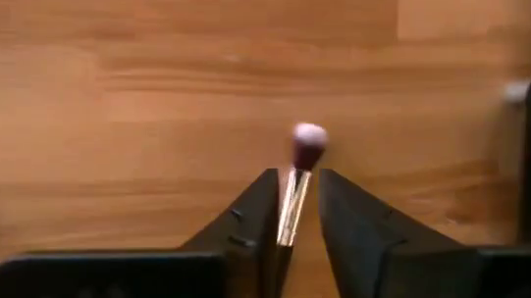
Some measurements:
Operator: Advance the TCP 100 mm along its approach direction: would it remain short of the brush near x=298, y=184?
Robot: no
Operator: Determine, in the wrist camera frame, whether the TCP must shift up or down to point straight at the brush near x=298, y=184.
Robot: down
